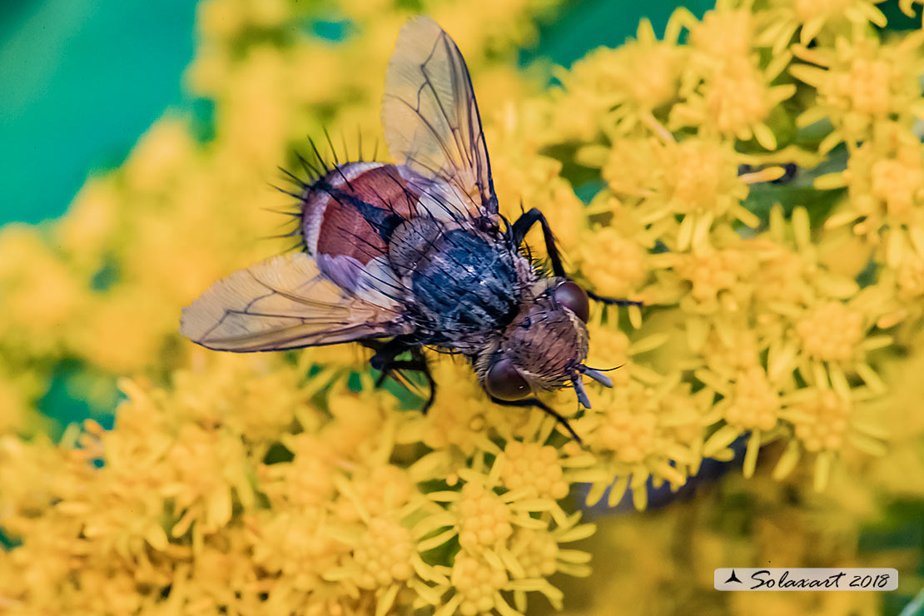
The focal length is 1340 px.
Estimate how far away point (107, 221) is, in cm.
5.8
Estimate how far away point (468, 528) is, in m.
0.044
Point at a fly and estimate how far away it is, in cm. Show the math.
Position in the image: (417, 254)
Endpoints: (302, 217), (635, 302)
Size in the image = √((635 − 302)² + (302 − 217)²) = 344 px
True size ≈ 1.1 cm
Depth = focal length × true size ÷ size in the image = 1340 × 1.1 ÷ 344 = 4.3 cm
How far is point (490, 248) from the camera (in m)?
0.044
